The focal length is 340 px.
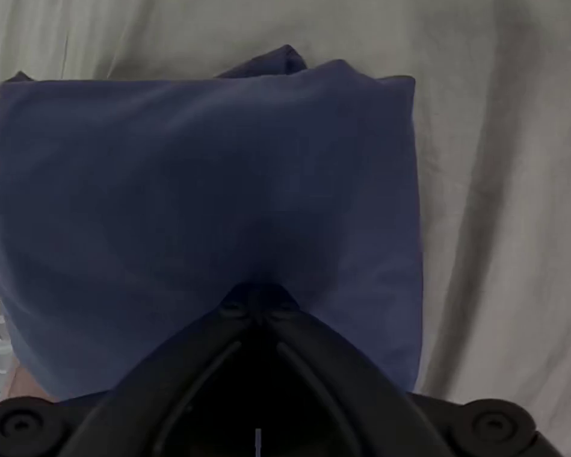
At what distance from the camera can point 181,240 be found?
11.5 cm

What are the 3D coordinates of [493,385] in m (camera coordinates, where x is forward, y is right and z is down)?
(0.104, 0.073, 0.061)

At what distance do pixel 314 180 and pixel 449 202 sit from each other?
48 mm

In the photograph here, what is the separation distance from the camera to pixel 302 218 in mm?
101

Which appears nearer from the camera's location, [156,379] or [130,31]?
[156,379]

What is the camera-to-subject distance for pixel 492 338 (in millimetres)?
104

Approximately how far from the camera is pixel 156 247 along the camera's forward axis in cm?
11.8

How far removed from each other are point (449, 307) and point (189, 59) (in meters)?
0.157

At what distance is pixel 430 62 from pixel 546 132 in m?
0.049

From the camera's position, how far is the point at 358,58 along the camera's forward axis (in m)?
0.116

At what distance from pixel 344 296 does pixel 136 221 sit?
7.6 cm

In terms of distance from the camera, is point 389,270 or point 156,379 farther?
point 389,270

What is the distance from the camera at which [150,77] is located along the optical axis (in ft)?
0.524

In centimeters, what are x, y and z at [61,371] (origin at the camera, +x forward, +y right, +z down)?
(13.3, -10.1, 7.5)

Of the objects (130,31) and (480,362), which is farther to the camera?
(130,31)

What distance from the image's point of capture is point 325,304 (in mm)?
106

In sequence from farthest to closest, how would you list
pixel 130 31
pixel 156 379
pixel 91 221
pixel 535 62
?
pixel 130 31, pixel 91 221, pixel 535 62, pixel 156 379

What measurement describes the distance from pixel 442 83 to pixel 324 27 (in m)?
0.053

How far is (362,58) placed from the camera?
115 millimetres

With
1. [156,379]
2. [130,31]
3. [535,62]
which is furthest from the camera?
[130,31]

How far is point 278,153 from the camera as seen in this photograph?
96 millimetres

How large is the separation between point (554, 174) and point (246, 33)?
137 mm

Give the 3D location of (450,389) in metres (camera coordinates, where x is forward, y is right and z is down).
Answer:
(0.111, 0.059, 0.062)
